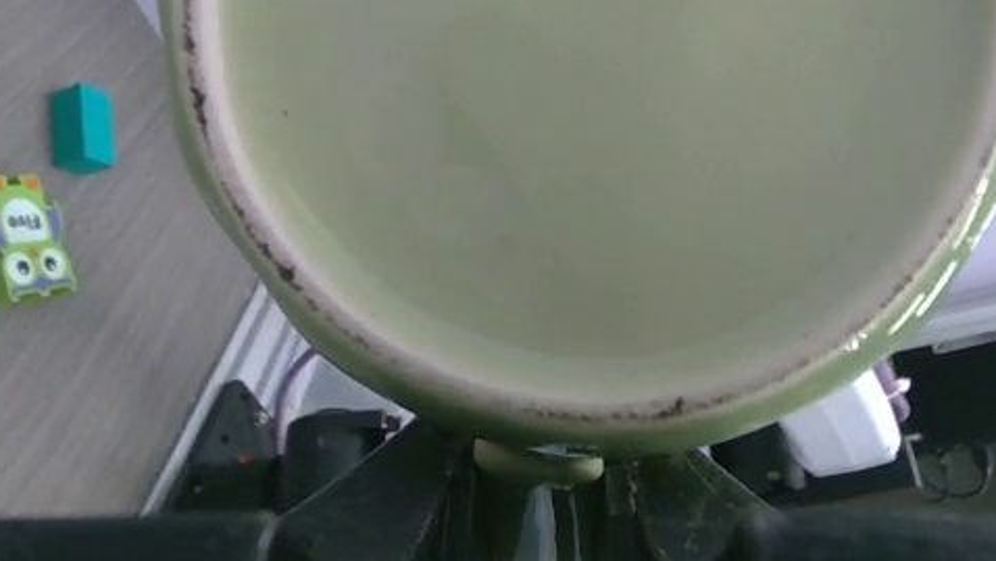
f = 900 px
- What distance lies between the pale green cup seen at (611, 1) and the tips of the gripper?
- 8.6 centimeters
